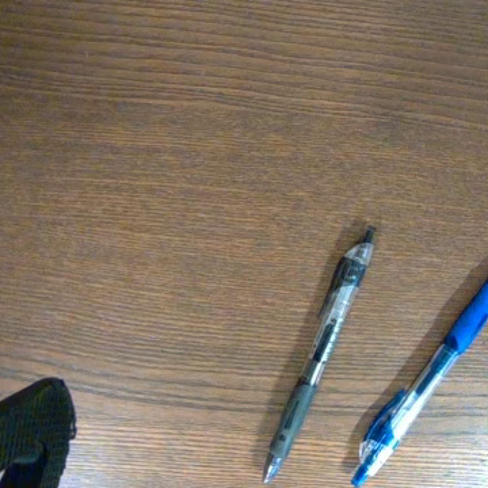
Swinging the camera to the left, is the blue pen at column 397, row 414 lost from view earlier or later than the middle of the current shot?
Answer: earlier
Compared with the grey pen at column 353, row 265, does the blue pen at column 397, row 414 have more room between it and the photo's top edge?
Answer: yes
